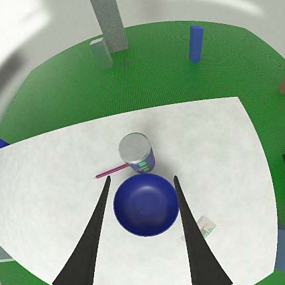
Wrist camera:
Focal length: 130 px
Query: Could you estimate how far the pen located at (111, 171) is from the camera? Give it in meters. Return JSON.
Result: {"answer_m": 0.356}
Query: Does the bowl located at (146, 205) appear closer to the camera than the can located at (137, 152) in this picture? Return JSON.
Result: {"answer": false}
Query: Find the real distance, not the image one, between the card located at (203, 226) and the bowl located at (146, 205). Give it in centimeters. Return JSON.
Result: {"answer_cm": 16.5}
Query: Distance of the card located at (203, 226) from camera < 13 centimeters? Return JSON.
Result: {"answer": false}
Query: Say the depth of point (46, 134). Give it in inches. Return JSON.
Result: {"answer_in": 18.9}
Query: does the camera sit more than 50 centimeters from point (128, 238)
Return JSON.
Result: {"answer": false}
